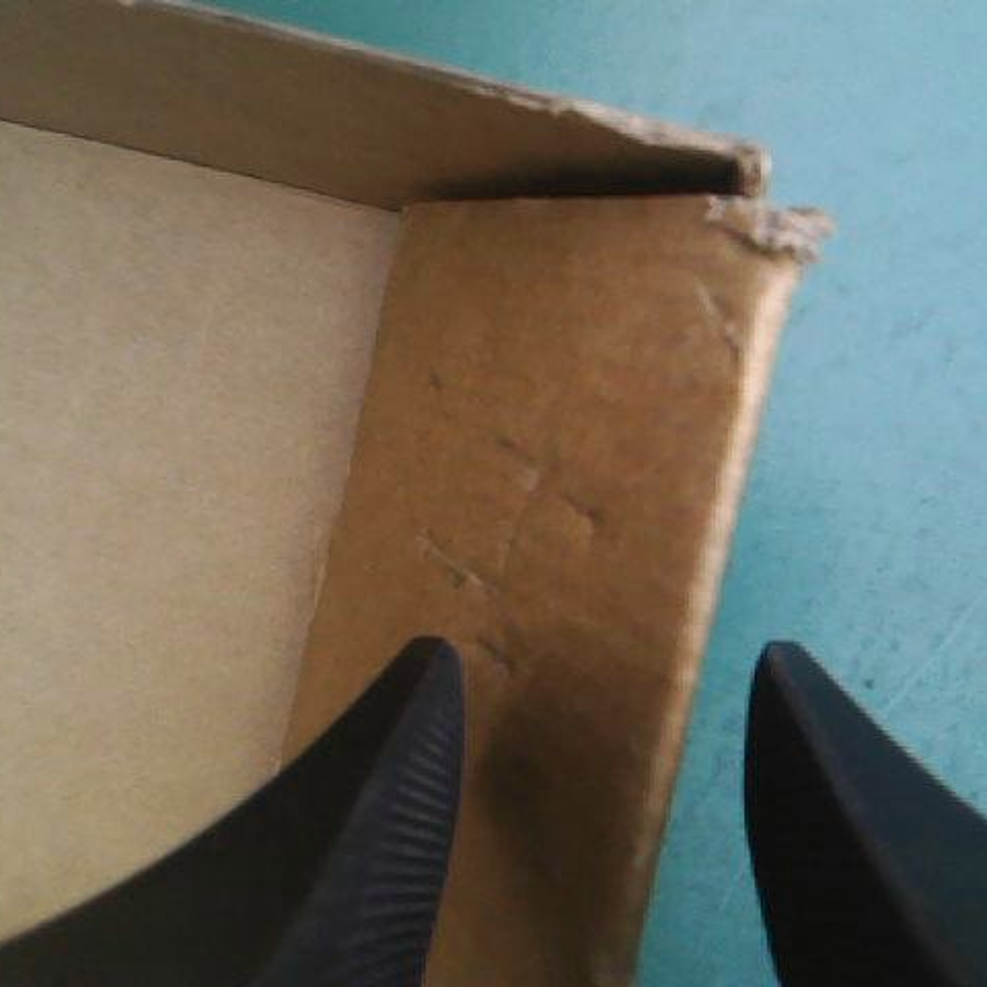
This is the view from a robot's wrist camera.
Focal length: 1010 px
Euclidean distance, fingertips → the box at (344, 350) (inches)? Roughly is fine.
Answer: 4 inches
